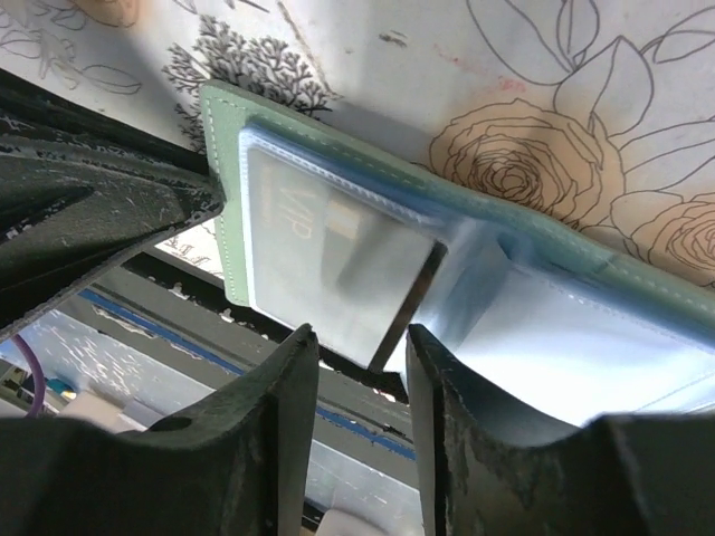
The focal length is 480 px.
What is the depth separation between the spot at pixel (644, 381) and the spot at pixel (240, 298), the farther of the two? Roughly is fine. Reply in plain English. -> By about 7 cm.
How much distance separates the camera from the spot at pixel (688, 348)? Roughly is fine. Reply in plain English. -> That's 11 cm.
How much further from the camera does the spot at pixel (348, 364) appear to be than the spot at pixel (124, 214)? Roughly is fine. Reply in plain English. -> 9 cm behind.
From the camera, how far is the spot at pixel (663, 297)? Roughly is fine. Reply in plain English. -> It's roughly 11 cm from the lens.
Depth reading at the spot at pixel (101, 63)? Roughly is fine. Reply in plain English. -> It's roughly 13 cm from the lens.
The spot at pixel (348, 364) from the spot at pixel (124, 214), distance? Roughly is fine. Reply in plain English. -> It's about 12 cm.
